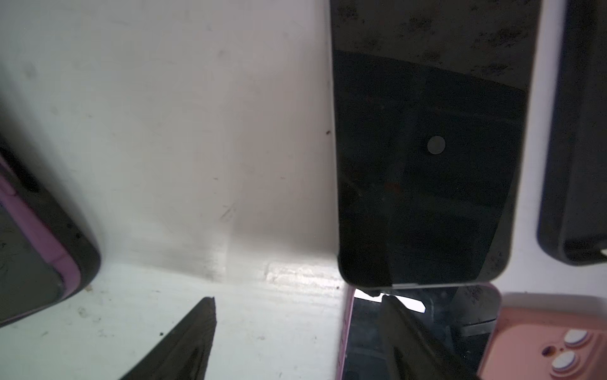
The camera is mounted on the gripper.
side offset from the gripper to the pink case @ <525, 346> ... Right by 0.13 m
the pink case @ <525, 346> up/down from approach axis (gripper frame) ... Down by 0.04 m
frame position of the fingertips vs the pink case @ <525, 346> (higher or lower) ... Higher
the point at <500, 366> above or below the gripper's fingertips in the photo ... Below
